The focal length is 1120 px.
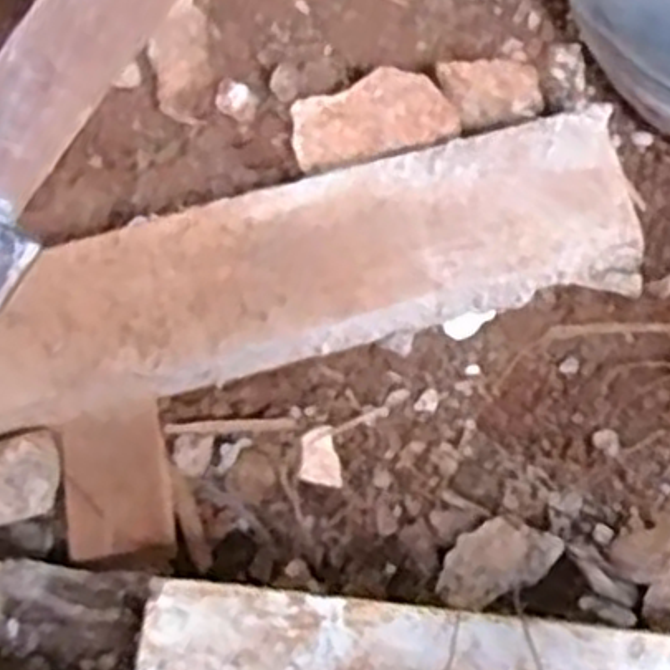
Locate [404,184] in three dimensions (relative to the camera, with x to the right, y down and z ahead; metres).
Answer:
(0.025, -0.053, 0.393)

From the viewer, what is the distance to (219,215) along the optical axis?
15.69 inches

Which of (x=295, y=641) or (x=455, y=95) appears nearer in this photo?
(x=295, y=641)

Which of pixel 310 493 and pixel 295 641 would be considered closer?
pixel 295 641

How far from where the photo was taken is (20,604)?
387 millimetres

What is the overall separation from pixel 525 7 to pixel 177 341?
7.64 inches

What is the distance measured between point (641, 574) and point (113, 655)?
0.176m

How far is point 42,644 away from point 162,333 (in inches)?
4.28

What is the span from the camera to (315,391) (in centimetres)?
41.3

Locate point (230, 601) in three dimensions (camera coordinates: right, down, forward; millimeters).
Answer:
(-32, 82, 358)

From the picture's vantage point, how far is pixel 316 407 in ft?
1.348

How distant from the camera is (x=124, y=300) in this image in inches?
15.48

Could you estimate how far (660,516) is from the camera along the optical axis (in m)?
0.387

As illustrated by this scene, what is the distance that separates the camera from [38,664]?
0.378 m

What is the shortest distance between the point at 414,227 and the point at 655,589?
0.484 feet

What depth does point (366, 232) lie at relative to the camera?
0.390 metres

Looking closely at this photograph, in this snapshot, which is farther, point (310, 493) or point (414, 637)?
point (310, 493)

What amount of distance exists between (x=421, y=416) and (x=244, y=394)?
0.214 ft

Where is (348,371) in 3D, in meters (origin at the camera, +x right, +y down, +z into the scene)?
(0.005, 0.013, 0.413)

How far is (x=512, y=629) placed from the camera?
34.4cm

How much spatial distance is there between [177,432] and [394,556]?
89 mm
